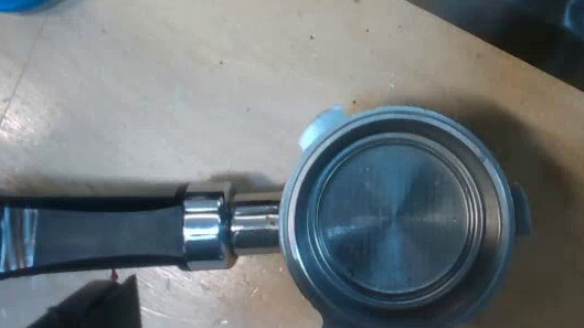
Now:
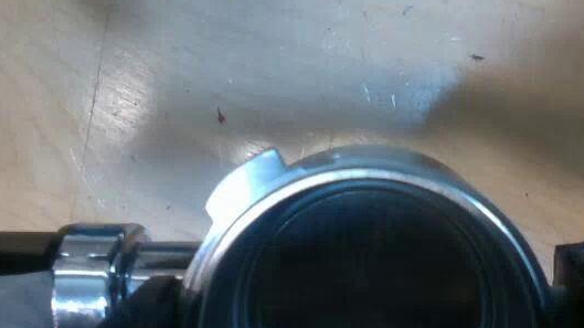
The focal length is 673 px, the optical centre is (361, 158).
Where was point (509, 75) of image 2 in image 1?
hidden
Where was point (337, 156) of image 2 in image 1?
moved
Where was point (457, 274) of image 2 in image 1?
moved
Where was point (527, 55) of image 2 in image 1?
hidden
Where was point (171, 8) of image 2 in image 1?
[83, 134]
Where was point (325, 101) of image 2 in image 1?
[248, 282]
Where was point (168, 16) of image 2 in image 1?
[77, 141]
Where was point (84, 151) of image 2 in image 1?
out of view
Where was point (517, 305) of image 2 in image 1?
on the gripper
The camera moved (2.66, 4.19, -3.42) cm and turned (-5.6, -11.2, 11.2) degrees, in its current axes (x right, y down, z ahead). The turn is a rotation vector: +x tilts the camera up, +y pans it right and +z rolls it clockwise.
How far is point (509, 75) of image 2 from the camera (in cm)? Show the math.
In image 1: hidden, so can't triangulate
Estimated depth ~ 23.5 cm
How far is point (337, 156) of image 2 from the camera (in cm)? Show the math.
In image 1: it moved, so can't triangulate
Estimated depth ~ 11.0 cm
